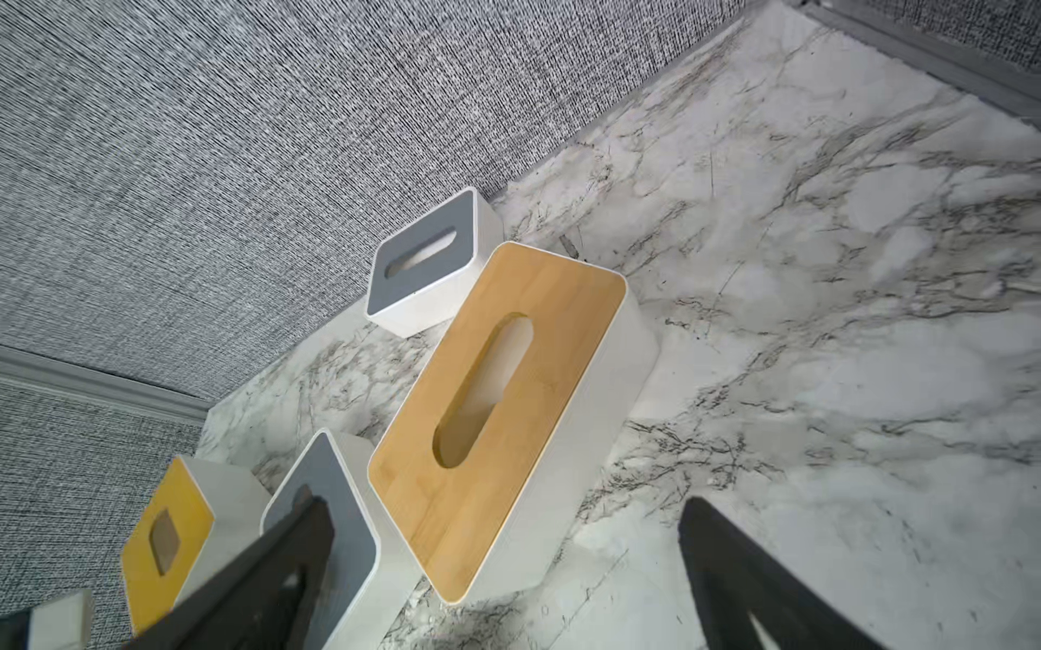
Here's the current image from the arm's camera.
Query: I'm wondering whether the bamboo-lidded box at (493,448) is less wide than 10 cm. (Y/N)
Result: N
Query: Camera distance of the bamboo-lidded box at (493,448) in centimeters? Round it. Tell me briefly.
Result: The bamboo-lidded box at (493,448) sits about 24 cm away.
